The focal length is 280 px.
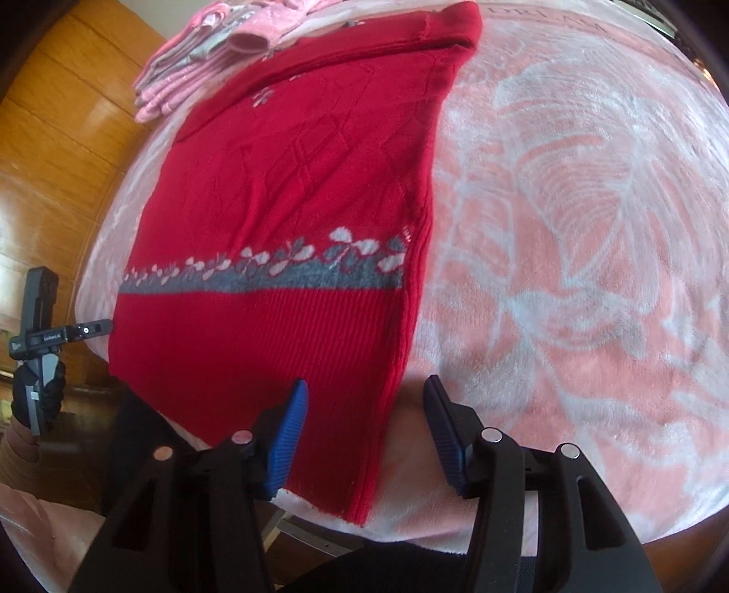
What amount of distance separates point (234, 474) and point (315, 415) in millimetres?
69

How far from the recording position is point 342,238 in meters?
0.153

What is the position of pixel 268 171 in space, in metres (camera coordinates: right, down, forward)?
(-0.080, -0.116, 0.202)

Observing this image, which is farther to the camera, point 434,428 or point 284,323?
point 284,323

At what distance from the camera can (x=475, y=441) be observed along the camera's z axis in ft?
0.246

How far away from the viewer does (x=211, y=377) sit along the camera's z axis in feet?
0.545

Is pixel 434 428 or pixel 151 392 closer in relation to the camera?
pixel 434 428

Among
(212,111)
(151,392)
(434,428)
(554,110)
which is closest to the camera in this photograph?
(434,428)

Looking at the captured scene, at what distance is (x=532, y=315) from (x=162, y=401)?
26.9 cm

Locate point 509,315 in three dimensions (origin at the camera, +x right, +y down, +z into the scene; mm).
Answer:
(66, 2, 116)

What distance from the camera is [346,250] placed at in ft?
0.494

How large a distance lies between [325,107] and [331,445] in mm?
260

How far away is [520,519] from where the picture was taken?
1.67 inches

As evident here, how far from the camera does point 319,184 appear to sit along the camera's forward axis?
17.2cm

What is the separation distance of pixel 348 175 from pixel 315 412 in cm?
14.1

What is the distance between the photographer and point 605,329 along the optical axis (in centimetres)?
9.5

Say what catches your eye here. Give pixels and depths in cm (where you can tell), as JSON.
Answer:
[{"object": "black glove", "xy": [52, 397]}, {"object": "blanket", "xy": [569, 283], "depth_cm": 10.7}]

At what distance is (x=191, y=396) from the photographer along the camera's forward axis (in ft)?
0.557
